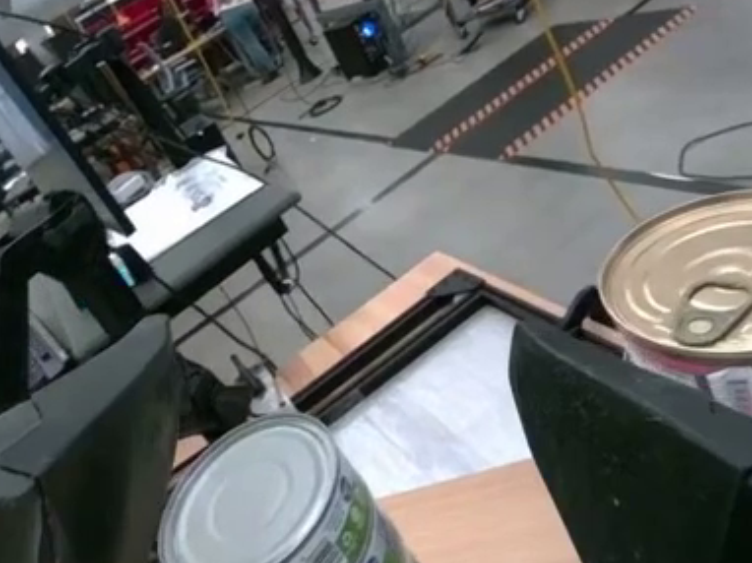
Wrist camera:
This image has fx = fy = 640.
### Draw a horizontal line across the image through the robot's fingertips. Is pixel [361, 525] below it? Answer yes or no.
yes

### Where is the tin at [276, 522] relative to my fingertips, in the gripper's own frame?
left 1.7 cm, down 13.3 cm, forward 9.4 cm

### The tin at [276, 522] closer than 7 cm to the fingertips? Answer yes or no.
no

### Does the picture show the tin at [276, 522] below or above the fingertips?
below

